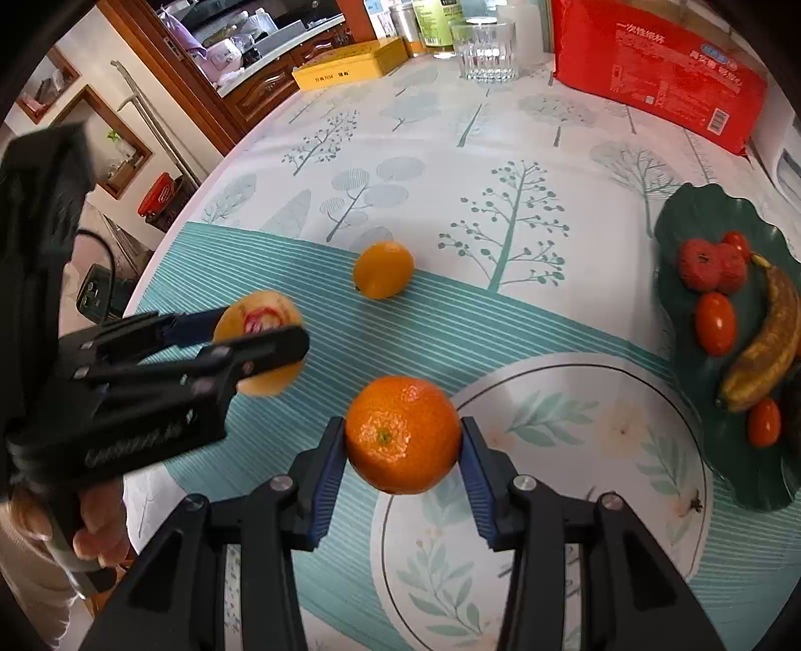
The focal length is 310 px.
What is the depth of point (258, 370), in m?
0.115
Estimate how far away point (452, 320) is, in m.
0.171
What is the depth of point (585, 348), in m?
0.145
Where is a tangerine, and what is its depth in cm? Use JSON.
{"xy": [401, 423], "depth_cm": 10.0}
